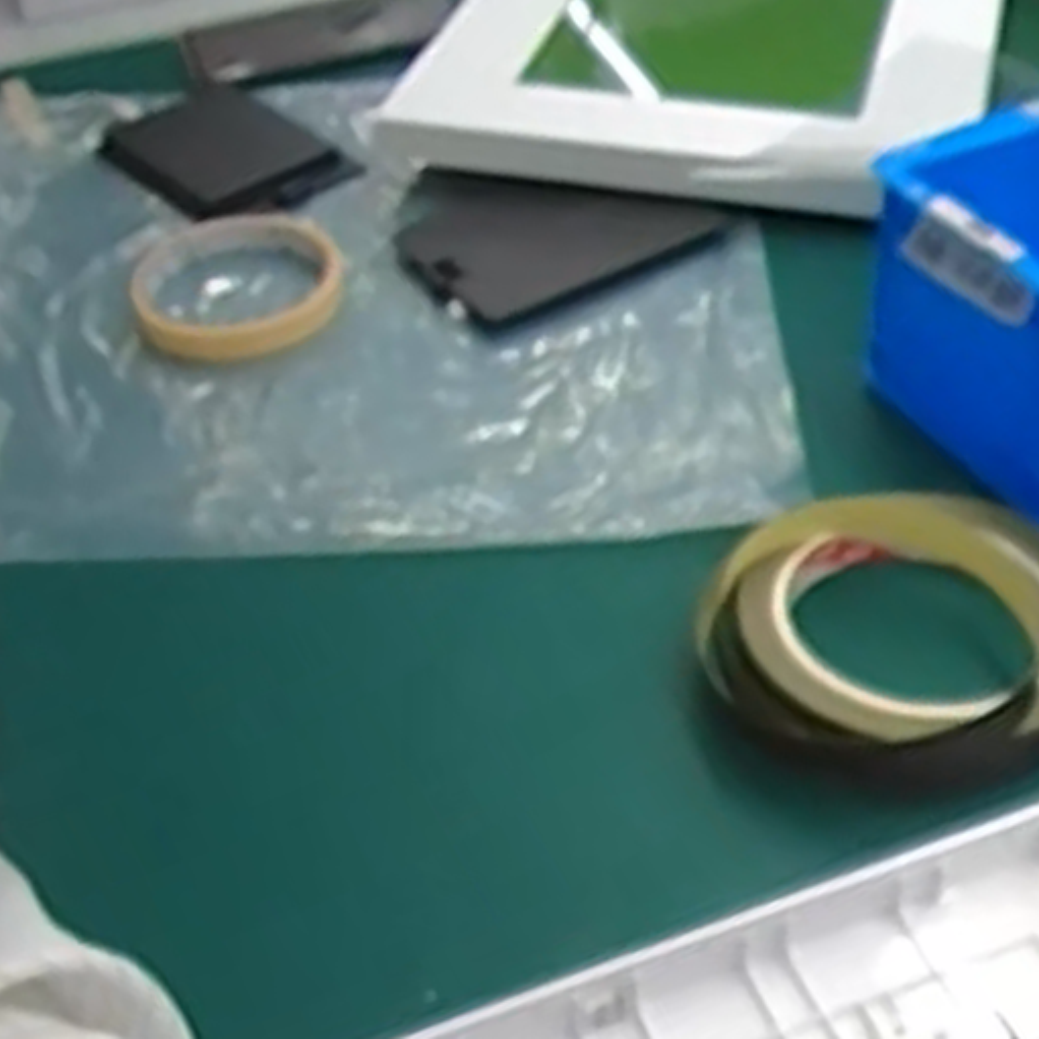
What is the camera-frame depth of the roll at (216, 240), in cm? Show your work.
Opposite edges: (130, 302), (344, 267)
Physical size across the line of sight ≈ 8.9 cm
Apparent size = sqrt((344 - 130)^2 + (302 - 267)^2) = 217 px
Focal length ≈ 1590 px
Distance = focal length * physical size / apparent size = 1590 * 8.9 / 217 = 65.2 cm
